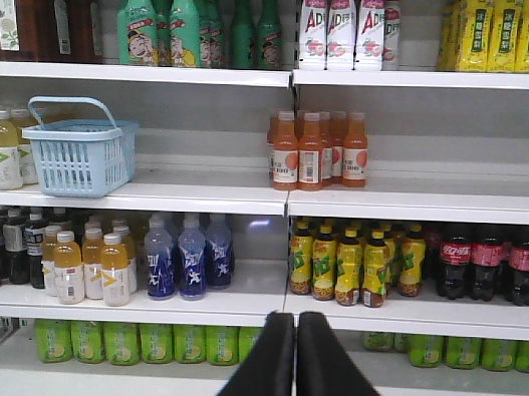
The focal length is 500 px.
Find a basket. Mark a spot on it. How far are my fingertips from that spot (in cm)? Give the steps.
Where the fingertips would meet: at (294, 349), depth ≈ 12.0 cm
Basket: at (79, 147), depth ≈ 110.1 cm
Ahead = object depth − fingertip depth = 110.1 − 12.0 = 98.1 cm
Right of the fingertips ≈ -47.1 cm
Down from the fingertips ≈ -20.3 cm
Total distance = √(ahead² + right² + down²) = √(98.1² + (-47.1)² + (-20.3)²) = 110.7 cm
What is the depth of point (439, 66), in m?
1.349
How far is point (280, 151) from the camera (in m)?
1.237
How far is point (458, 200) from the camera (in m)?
1.057
